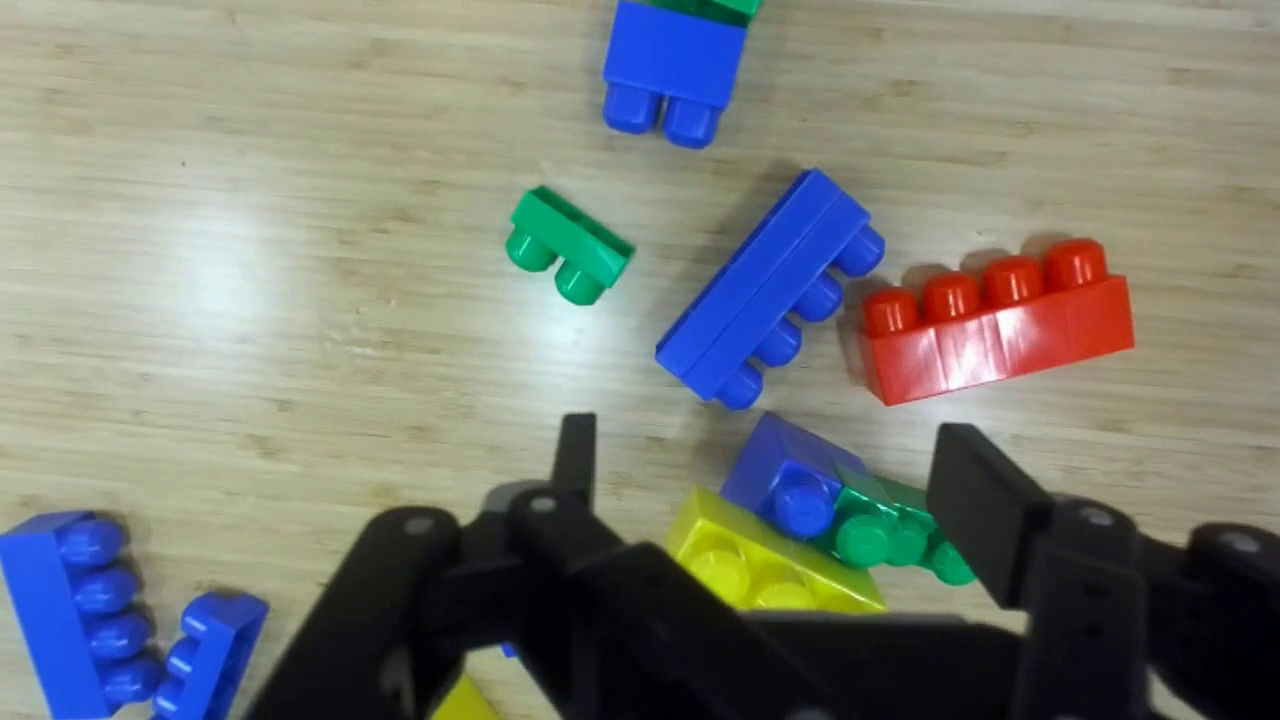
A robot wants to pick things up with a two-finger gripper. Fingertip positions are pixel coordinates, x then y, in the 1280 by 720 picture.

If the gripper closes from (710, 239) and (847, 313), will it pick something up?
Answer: Yes

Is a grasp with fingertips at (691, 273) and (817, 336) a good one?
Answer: Yes

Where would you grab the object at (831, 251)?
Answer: [[711, 247], [820, 337]]

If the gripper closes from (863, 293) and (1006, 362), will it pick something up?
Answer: No

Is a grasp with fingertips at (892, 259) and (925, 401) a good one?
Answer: Yes

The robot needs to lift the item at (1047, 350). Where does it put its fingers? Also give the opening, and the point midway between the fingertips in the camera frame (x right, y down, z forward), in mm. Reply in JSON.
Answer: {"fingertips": [[923, 254], [990, 387]], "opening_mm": 85, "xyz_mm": [172, -22, 399]}

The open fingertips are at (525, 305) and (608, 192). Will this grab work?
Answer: Yes

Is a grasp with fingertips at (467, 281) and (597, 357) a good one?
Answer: No

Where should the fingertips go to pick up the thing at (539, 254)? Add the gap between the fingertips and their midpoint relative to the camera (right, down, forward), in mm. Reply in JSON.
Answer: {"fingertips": [[536, 294], [597, 205]], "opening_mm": 59, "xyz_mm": [-41, -61, 398]}

